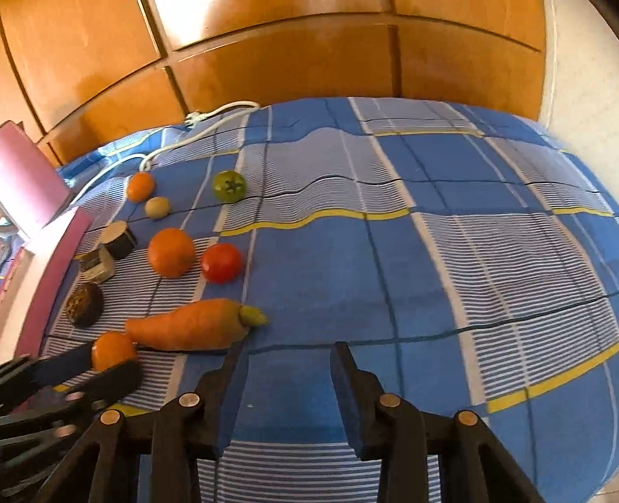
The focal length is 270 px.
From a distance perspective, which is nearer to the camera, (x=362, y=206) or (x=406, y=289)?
(x=406, y=289)

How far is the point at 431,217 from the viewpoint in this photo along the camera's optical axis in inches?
8.03

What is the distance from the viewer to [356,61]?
38.2cm

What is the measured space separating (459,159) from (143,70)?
21.01 inches

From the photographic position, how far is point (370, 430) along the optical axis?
0.209 feet

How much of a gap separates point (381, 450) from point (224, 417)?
48 mm

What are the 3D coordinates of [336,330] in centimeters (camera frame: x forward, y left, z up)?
(14.8, -1.5, -4.4)

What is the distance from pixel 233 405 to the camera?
0.254ft

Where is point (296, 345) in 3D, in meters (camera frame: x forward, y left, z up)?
(0.144, 0.007, -0.052)

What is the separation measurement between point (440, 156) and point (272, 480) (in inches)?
12.74

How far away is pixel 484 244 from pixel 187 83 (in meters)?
0.509

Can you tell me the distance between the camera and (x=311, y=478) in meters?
0.092

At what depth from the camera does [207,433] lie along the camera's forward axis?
5.7 cm

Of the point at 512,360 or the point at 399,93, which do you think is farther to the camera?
the point at 399,93

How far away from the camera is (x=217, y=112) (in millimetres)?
407

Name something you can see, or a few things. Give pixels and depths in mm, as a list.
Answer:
- blue checked cloth (448, 256): 175 mm

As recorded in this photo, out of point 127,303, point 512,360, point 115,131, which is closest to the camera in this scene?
point 512,360

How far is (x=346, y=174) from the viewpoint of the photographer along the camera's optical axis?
0.249 metres
